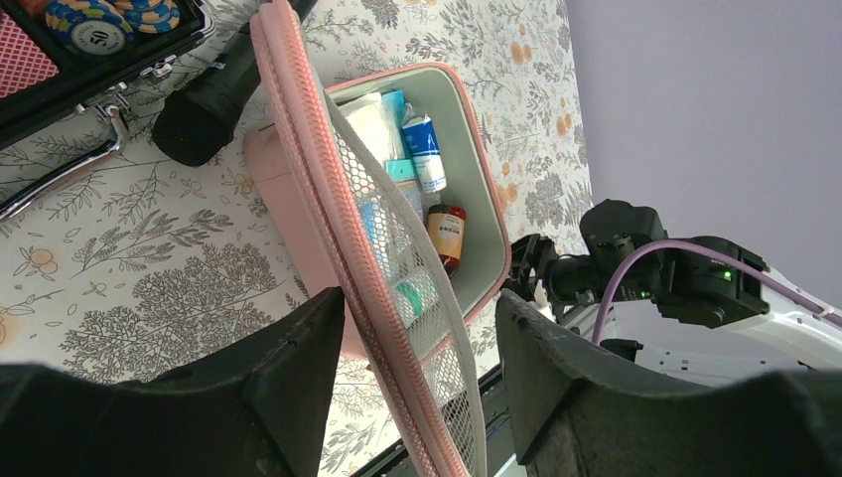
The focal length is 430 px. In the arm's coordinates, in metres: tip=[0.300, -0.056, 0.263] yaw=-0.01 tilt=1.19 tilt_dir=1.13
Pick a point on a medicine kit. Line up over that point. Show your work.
Medicine kit: pixel (357, 236)
Spot straight below the gripper: (177, 297)
Error right in the picture ~ -0.037 m (measured in the arm's xy plane; from this camera angle, the point appears right of the landing spot)
Error up in the picture ~ 0.016 m
Picture right, in the arm's axes = (cos(yaw), sin(yaw)) = (cos(-0.01), sin(-0.01)) = (1.000, -0.010)
Picture up, in the arm's axes = (-sin(yaw), cos(yaw)) = (0.010, 1.000)
Move = error right * picture right + error up * picture up = -0.037 * (1.000, -0.010) + 0.016 * (0.010, 1.000) = (-0.037, 0.016) m
New position = tip + move = (0.300, -0.056) + (-0.037, 0.016) = (0.263, -0.040) m
Distance to move = sqrt((-0.037)**2 + 0.016**2) = 0.040 m
Lined up already (within 0.02 m)? 0.040 >= 0.02, so no
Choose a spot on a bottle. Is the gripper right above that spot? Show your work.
Bottle: pixel (446, 216)
Spot straight below the gripper: (177, 297)
Error right in the picture ~ 0.263 m
Error up in the picture ~ 0.095 m
Picture right, in the arm's axes = (cos(yaw), sin(yaw)) = (cos(-0.01), sin(-0.01)) = (1.000, -0.010)
Picture up, in the arm's axes = (-sin(yaw), cos(yaw)) = (0.010, 1.000)
Move = error right * picture right + error up * picture up = 0.263 * (1.000, -0.010) + 0.095 * (0.010, 1.000) = (0.264, 0.092) m
New position = tip + move = (0.300, -0.056) + (0.264, 0.092) = (0.564, 0.036) m
Distance to move = sqrt(0.264**2 + 0.092**2) = 0.280 m
Lined up (within 0.02 m)? 0.280 >= 0.02, so no
